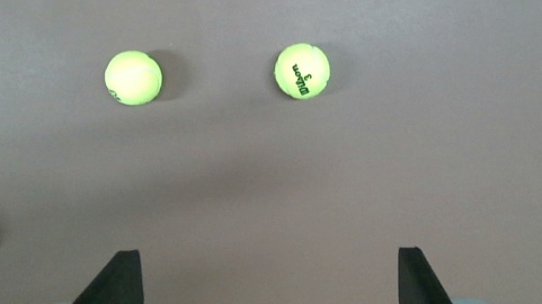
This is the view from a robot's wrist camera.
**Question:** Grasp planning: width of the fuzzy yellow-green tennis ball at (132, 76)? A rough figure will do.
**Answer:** Best guess: 0.07 m.

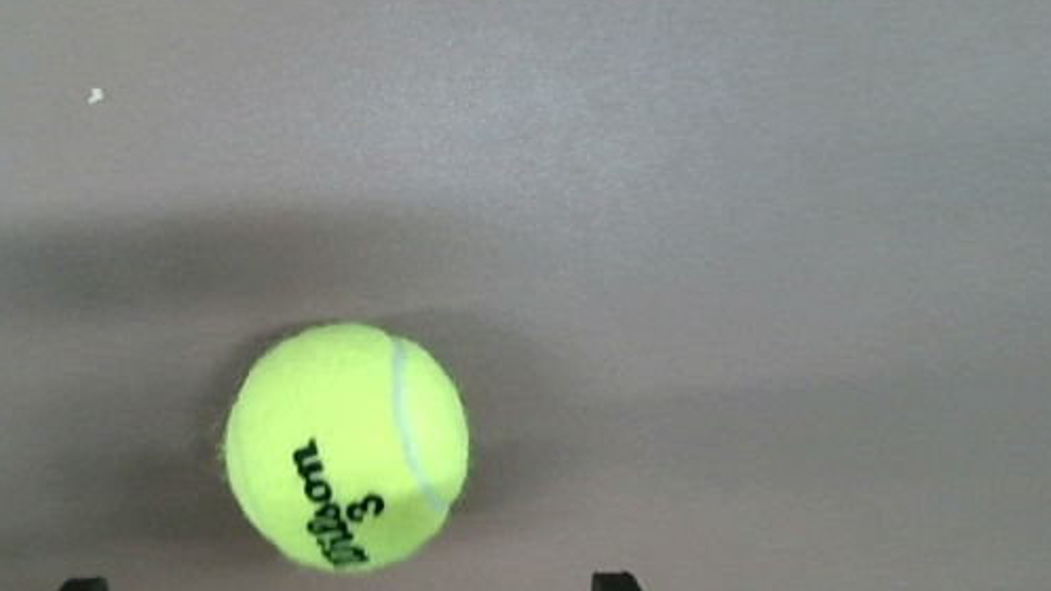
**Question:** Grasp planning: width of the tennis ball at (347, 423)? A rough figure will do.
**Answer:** Best guess: 0.06 m.

